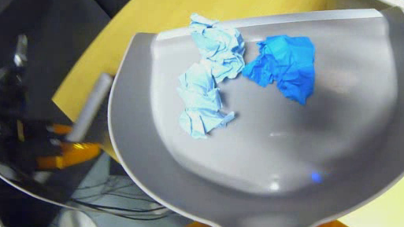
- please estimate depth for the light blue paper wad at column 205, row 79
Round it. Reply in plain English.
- It's 0.17 m away.
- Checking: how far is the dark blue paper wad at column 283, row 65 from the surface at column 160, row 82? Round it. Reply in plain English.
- It's about 0.09 m.
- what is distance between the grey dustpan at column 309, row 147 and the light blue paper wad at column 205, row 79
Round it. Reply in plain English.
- 0.08 m or so.
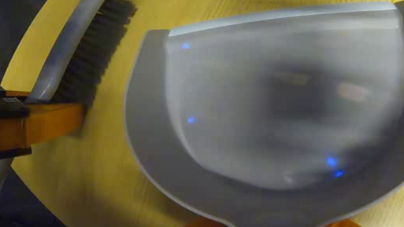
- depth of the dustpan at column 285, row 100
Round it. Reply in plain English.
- It's 0.15 m away.
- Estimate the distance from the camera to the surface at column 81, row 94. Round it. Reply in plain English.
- Depth: 0.23 m.
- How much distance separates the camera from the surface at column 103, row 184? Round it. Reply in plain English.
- Close to 0.21 m.
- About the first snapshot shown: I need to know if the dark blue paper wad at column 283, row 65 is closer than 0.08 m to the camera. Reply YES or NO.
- NO
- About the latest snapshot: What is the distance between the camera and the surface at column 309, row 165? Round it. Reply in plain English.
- Roughly 0.13 m.
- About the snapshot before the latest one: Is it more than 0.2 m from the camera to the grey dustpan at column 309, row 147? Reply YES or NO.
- NO
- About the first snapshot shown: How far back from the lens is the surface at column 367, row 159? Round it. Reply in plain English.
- Roughly 0.12 m from the viewpoint.
